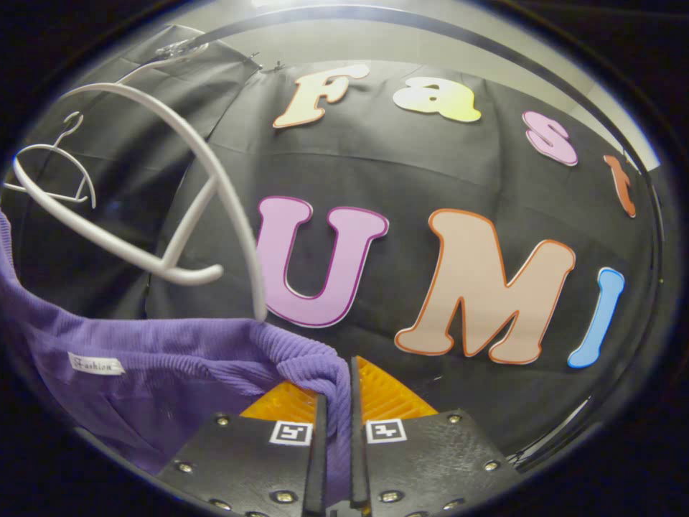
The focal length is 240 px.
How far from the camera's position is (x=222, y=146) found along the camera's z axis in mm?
544

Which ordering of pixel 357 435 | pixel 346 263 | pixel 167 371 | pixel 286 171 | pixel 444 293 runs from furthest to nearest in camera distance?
pixel 286 171 → pixel 346 263 → pixel 444 293 → pixel 167 371 → pixel 357 435

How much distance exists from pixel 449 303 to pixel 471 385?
0.713 feet

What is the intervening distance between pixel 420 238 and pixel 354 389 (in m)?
0.347

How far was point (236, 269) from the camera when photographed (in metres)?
0.514

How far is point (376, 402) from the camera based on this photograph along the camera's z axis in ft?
0.267

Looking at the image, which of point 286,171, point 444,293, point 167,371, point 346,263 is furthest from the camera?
point 286,171

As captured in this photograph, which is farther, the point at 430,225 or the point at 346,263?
the point at 346,263

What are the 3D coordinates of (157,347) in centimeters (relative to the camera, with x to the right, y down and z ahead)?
(-13.1, 7.0, 10.8)

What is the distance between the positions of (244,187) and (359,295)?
423 millimetres

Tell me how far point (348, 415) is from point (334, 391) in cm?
1.6

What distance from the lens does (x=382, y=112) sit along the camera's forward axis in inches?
18.68

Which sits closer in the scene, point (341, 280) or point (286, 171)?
point (341, 280)

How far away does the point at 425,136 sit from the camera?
43.2 cm

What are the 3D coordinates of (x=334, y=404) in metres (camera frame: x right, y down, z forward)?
(-0.004, 0.076, 0.085)

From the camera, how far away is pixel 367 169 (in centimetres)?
43.9

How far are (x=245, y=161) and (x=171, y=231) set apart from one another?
1.078 ft

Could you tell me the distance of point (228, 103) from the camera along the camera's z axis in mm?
590

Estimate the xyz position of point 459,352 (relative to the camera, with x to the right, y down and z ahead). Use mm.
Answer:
(218, 197, 357)

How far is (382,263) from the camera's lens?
0.413 metres

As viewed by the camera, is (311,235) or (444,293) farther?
(311,235)

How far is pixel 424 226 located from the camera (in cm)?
39.2

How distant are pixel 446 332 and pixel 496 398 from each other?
24.5 centimetres
